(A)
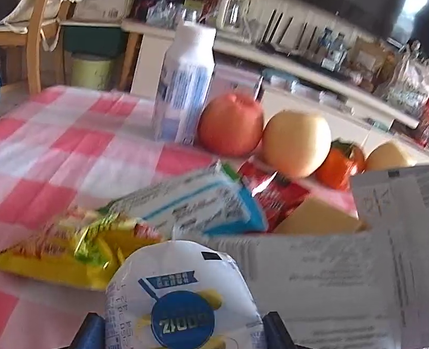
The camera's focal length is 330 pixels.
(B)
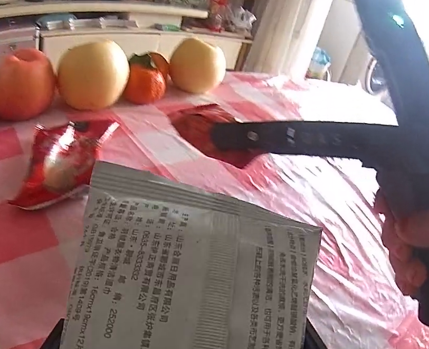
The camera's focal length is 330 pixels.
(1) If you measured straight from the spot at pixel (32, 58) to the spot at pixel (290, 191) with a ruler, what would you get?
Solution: 29.0 cm
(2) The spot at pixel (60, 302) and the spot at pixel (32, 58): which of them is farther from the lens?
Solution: the spot at pixel (32, 58)
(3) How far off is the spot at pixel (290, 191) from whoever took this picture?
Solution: 30.8 cm
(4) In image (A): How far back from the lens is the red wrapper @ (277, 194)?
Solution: 27.0 cm
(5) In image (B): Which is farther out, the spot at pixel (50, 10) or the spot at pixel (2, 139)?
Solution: the spot at pixel (50, 10)
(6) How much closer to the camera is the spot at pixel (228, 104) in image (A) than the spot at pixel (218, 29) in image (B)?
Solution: 129.8 cm
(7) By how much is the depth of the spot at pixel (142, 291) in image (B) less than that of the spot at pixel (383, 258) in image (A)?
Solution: 9.4 cm
